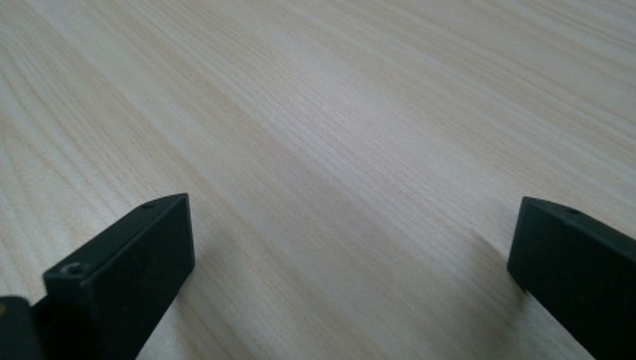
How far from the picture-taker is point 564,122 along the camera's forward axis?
0.387 ft

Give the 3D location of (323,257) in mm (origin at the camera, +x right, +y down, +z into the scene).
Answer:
(2, 23, 96)

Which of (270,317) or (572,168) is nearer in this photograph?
(270,317)

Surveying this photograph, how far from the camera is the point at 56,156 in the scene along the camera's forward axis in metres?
0.11

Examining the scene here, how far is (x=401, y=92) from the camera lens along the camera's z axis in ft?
0.41

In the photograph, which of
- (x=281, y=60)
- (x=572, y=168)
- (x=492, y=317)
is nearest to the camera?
(x=492, y=317)

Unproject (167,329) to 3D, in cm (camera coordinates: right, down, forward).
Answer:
(-4.1, 4.0, 8.7)

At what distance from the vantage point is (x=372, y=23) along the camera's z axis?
0.14 m

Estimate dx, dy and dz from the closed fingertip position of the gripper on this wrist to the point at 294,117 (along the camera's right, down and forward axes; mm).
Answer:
(-17, -29, 8)

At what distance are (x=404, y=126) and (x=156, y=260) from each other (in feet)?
0.29

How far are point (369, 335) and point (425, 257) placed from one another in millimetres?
27

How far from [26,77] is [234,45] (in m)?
0.08

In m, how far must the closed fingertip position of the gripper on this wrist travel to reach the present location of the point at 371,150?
0.02

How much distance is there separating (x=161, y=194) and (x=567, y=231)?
4.26 inches

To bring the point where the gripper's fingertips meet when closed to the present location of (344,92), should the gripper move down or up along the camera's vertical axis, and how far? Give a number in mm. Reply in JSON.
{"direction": "up", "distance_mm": 40}

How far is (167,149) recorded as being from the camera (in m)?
0.11

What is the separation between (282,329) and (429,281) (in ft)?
0.14

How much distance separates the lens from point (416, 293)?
91 mm

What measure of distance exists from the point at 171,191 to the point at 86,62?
0.08 metres

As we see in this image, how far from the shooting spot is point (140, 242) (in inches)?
2.43

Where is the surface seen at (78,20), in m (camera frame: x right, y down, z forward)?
(-0.108, -0.073, 0.147)

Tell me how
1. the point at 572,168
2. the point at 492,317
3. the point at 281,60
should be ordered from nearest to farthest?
1. the point at 492,317
2. the point at 572,168
3. the point at 281,60

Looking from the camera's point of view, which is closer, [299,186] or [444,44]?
[299,186]

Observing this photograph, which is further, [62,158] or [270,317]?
[62,158]

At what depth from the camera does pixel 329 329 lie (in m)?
0.09

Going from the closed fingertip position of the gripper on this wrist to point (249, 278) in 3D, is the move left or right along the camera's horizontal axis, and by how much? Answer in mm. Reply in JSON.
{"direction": "left", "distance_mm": 28}

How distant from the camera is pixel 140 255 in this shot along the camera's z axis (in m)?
0.06
